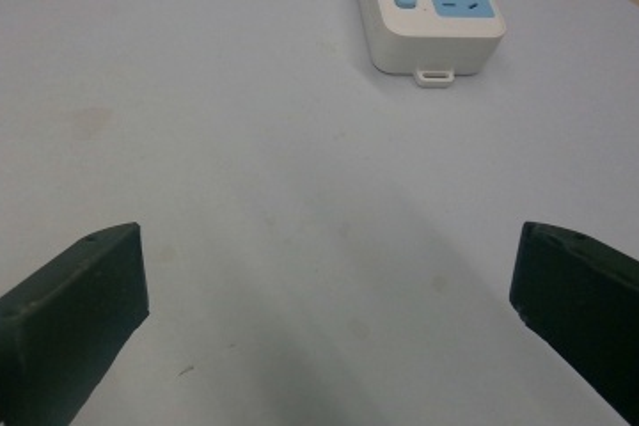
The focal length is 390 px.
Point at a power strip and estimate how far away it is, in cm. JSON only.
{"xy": [437, 29], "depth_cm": 20.9}
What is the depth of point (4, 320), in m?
0.056
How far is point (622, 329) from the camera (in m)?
0.067
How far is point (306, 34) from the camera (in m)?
0.243
